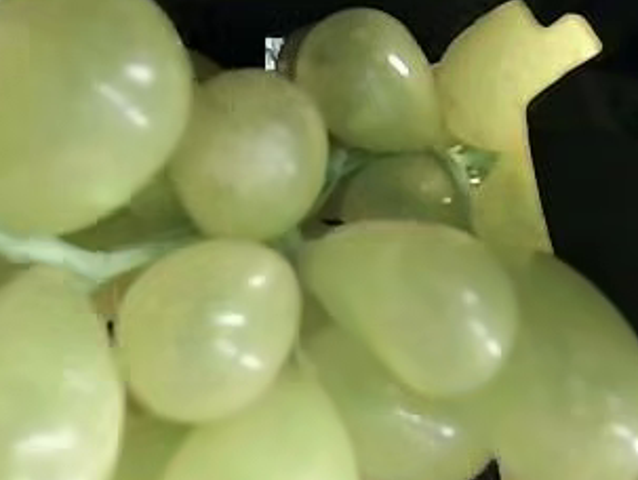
[request] Tell me the distance from the camera to the spot at (310, 382). Roughly is fine. Tell me briefly.
[reply] Around 73mm.
[request] what depth is the spot at (516, 110) at
Roughly is fine. Tell me briefly.
[reply] Its depth is about 84mm.
[request] Compute the depth of the spot at (83, 295) in camera coordinates. Roughly is fine. Tell me briefly.
[reply] Maybe 64mm.
[request] From the camera, how far is the spot at (582, 466)? Roughly is fine. Tell me briefly.
[reply] The depth is 72mm.
[request] From this vantage point, how far off is the spot at (293, 318)? Roughly is fine. Tell me briefly.
[reply] Close to 72mm.
